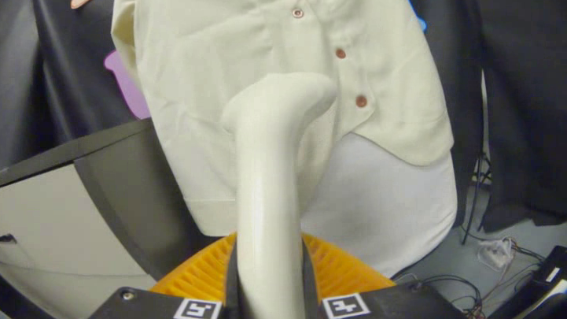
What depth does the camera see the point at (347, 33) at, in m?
0.301m.

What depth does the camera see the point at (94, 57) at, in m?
0.572m.

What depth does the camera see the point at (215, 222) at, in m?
0.327m.

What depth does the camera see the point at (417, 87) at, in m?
0.309m.

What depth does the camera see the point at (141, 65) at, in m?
0.283m.

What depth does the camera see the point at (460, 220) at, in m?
1.161m.

